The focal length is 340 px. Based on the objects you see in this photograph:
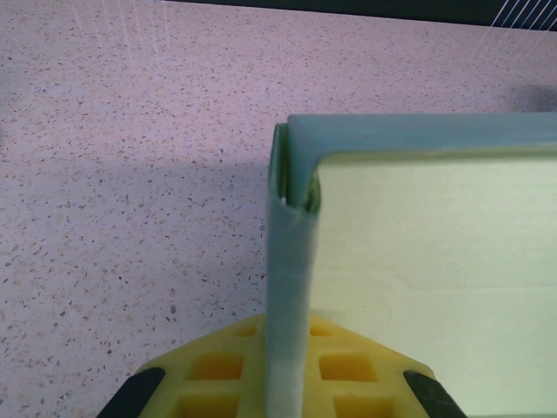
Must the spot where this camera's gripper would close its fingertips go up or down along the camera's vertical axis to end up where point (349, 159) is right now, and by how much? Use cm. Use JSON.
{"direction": "up", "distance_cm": 4.4}

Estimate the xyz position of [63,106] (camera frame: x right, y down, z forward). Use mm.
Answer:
(-193, -91, 300)

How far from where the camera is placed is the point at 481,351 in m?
0.104

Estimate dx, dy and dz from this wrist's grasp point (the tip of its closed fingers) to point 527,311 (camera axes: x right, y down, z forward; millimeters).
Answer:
(71, -4, 4)

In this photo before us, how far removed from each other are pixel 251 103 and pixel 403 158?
0.948 feet

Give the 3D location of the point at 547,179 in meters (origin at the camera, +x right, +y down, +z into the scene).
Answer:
(0.061, -0.007, 0.076)

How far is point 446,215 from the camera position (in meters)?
0.079

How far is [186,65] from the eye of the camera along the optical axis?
359 mm

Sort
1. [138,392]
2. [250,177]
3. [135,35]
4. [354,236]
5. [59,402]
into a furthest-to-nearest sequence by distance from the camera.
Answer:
[135,35], [250,177], [59,402], [354,236], [138,392]

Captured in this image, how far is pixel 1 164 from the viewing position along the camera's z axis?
0.256 m

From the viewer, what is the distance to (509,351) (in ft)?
0.343

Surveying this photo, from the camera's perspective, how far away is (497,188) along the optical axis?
0.250 feet

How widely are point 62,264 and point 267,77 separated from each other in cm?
26.6

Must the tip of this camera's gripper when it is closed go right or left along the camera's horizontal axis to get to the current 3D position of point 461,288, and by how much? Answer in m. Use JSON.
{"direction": "right", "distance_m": 0.049}

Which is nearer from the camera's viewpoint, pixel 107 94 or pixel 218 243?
pixel 218 243

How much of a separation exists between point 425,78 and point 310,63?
0.144m

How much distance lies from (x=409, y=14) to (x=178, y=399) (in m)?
0.592

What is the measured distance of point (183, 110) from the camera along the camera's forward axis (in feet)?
1.048

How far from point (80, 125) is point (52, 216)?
0.306 feet

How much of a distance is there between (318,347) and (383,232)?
30 millimetres

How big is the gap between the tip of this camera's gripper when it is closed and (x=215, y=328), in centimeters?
13.1

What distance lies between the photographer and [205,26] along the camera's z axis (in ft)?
1.346

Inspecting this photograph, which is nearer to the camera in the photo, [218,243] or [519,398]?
[519,398]

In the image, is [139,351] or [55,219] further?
[55,219]

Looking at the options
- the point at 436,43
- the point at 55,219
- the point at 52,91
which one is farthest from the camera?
the point at 436,43

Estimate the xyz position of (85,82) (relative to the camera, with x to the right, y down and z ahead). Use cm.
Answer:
(-18.5, -12.1, 32.2)

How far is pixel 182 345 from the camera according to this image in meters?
0.203
